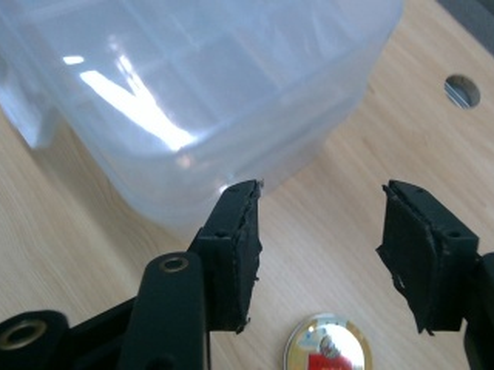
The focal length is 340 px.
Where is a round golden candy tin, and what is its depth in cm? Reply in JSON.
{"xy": [328, 346], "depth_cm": 26.2}
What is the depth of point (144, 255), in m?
0.282
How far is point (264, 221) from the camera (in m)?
0.312
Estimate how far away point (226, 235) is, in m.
0.073
